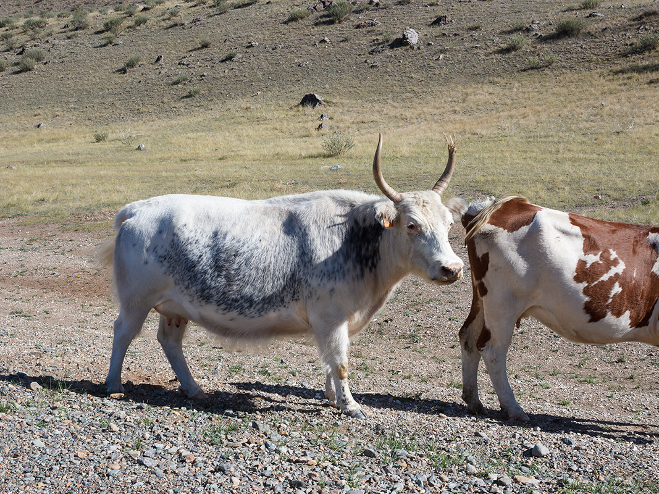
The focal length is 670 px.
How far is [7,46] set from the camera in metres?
72.9

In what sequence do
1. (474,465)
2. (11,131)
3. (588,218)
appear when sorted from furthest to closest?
1. (11,131)
2. (588,218)
3. (474,465)

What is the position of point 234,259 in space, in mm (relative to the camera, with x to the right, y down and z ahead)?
(-913, 116, 6427)

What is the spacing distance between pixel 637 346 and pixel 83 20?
80.7 meters

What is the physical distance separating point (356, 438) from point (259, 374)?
8.91 feet

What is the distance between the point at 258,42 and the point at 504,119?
1305 inches

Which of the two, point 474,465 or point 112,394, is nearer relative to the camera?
point 474,465

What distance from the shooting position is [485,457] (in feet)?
17.3

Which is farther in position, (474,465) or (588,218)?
(588,218)

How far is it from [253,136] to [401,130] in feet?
29.1

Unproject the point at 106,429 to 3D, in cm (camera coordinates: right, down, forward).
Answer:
(-172, 141, 518)

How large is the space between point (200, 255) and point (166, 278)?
397 millimetres

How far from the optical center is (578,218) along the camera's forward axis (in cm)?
708

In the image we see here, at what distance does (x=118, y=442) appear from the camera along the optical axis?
4.94 metres

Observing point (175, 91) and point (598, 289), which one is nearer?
point (598, 289)

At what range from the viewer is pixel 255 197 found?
813 inches

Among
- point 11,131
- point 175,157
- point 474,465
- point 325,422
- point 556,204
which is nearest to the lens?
point 474,465

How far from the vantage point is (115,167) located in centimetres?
3143

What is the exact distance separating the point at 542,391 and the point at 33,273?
1047 centimetres

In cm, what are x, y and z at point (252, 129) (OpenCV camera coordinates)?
(-492, -750, 4260)

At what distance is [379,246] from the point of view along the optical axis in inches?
258

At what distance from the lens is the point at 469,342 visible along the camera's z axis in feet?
24.0

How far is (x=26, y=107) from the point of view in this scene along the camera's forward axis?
184 feet
